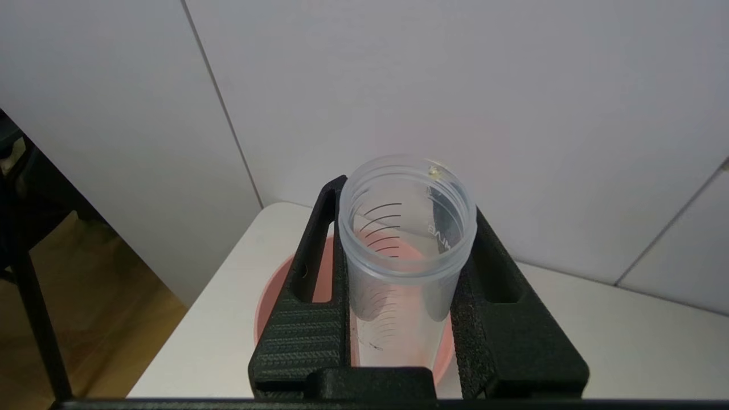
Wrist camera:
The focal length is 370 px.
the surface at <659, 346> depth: 315mm
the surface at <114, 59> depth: 360mm
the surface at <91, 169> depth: 550mm
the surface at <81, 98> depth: 422mm
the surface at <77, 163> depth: 550mm
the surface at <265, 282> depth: 396mm
